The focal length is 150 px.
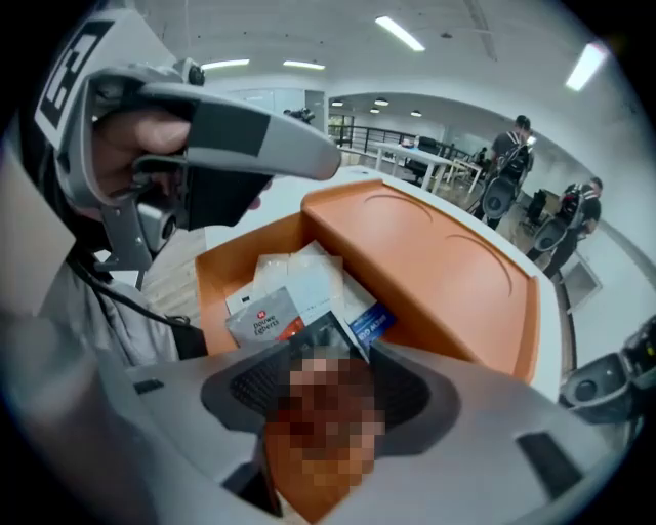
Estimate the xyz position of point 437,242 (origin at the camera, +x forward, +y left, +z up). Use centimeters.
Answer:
(12.5, -9.9, 2.2)

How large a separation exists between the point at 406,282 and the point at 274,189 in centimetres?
40.5

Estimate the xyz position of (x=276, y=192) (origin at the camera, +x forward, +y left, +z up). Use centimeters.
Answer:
(35.9, 13.4, 18.8)

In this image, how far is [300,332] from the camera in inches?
4.28

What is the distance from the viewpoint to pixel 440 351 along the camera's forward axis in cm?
8.4

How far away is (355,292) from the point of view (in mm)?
139

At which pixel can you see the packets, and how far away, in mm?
(298,280), 134 mm

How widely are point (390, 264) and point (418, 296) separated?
0.030 meters

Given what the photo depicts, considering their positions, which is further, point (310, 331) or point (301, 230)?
point (301, 230)

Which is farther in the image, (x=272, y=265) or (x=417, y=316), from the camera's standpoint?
(x=272, y=265)

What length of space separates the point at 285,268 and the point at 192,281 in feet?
4.710

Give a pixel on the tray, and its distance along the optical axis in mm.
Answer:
[441,268], 104 mm

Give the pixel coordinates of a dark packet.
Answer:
[326, 331]

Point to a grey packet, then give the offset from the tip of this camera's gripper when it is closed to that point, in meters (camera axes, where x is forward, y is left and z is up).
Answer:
(264, 319), offset (0.008, 0.044, 0.011)

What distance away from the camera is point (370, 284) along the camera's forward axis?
126 mm

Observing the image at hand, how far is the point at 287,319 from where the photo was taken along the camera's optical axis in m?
0.114

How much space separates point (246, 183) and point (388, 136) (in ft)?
17.692

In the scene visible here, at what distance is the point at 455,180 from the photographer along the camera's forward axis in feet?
11.003

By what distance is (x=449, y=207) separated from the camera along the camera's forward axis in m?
0.357

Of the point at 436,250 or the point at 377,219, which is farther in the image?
the point at 377,219

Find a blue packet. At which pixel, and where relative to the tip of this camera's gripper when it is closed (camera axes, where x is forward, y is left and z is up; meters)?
(374, 323), offset (0.018, -0.045, 0.005)

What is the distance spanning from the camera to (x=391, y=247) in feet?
0.384
